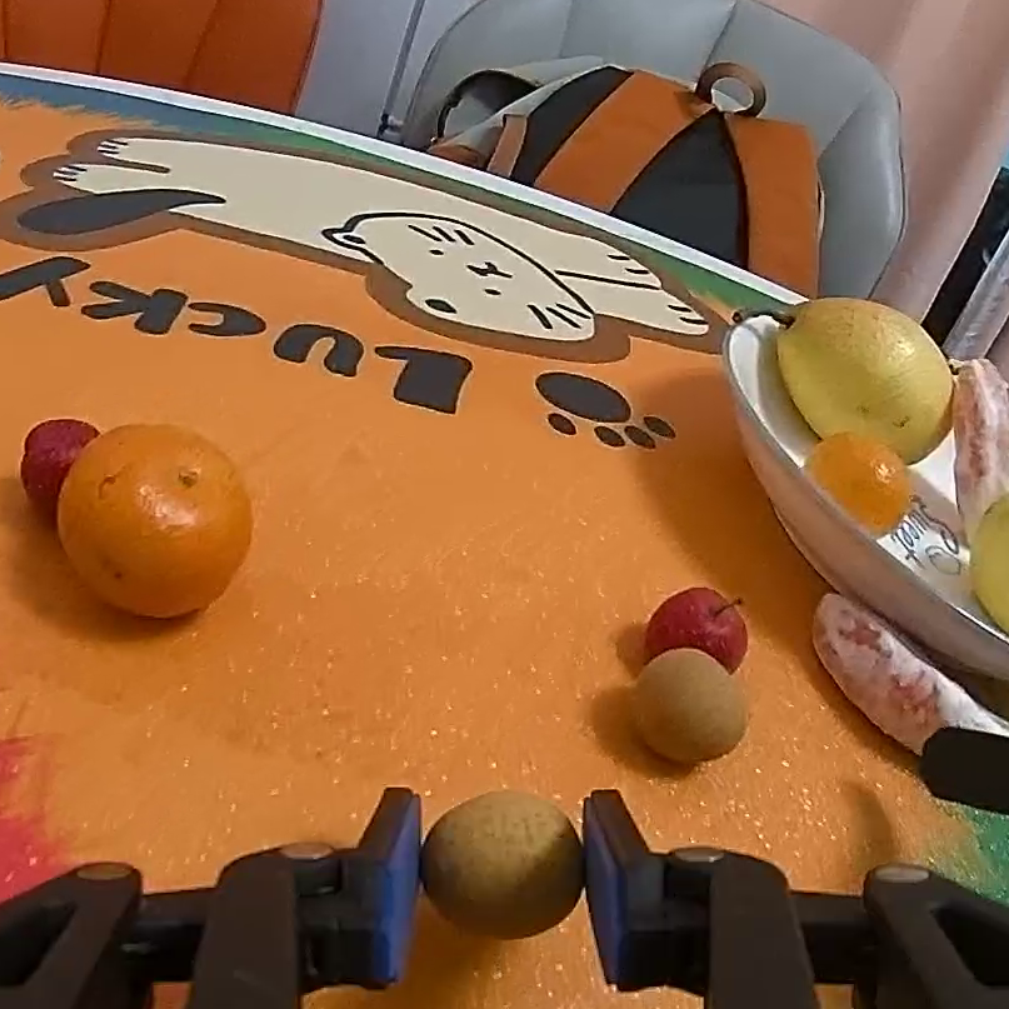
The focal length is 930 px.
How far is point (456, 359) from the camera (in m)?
0.329
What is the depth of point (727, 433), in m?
0.355
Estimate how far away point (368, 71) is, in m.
0.977
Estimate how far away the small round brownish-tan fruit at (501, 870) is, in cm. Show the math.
Actual span ≈ 2.3 cm
Edge pixels: (501, 792), (501, 938)
Span in pixels = 938 - 792 = 146 px
Depth = focal length × actual span / span in pixels = 930 × 2.3 / 146 = 14.7 cm
